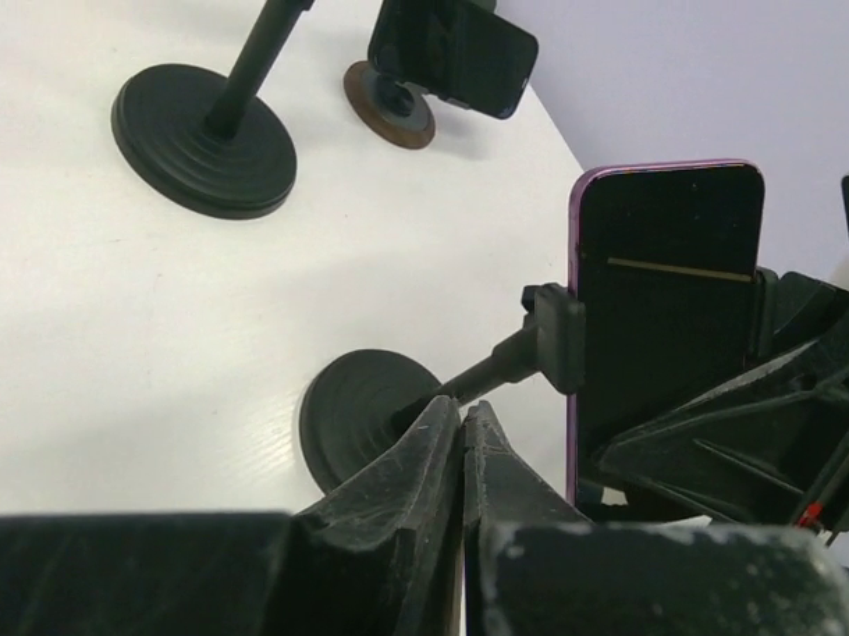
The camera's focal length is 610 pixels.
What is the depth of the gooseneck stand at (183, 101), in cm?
37.8
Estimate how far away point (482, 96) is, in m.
0.516
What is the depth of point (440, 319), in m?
0.465
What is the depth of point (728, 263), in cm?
21.3
